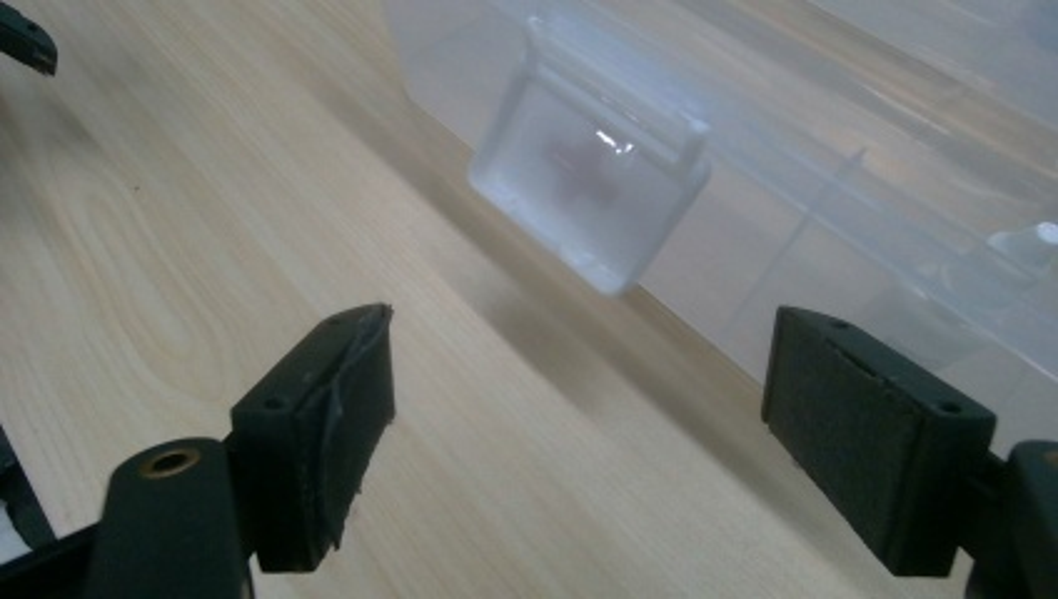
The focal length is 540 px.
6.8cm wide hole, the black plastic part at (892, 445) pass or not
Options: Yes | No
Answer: Yes
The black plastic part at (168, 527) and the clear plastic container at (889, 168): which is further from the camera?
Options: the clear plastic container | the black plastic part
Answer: the clear plastic container
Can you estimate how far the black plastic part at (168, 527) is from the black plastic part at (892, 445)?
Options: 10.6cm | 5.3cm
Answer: 10.6cm
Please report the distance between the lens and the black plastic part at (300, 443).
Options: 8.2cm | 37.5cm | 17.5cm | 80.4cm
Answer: 8.2cm
